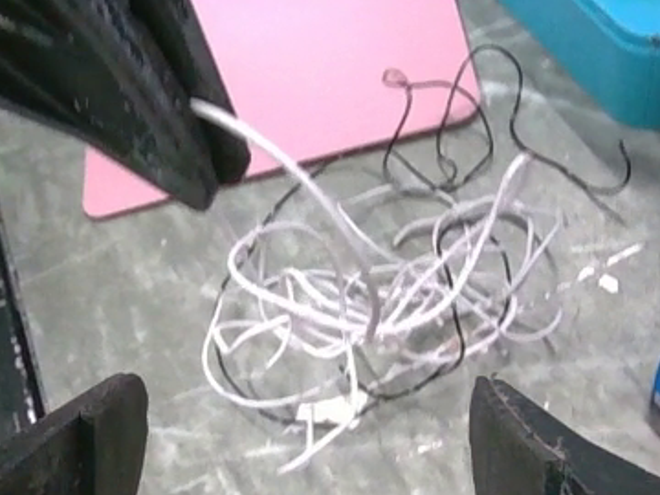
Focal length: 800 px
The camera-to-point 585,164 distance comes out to 36.8cm.
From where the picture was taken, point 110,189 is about 43.5cm away.
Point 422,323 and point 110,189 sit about 19.4cm from each other.
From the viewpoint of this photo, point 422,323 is 34.5cm away.
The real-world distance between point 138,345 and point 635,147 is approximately 25.1cm.
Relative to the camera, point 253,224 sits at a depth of 40.2cm.
